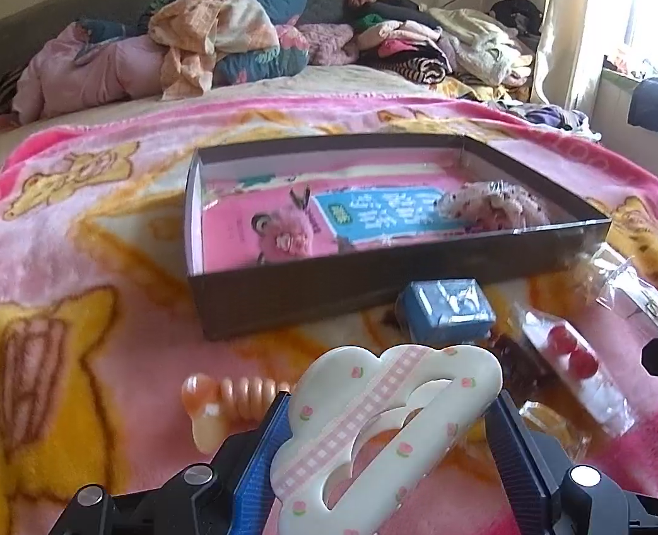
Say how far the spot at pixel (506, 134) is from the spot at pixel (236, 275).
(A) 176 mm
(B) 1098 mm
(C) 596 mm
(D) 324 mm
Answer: C
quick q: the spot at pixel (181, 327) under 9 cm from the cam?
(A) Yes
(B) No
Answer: B
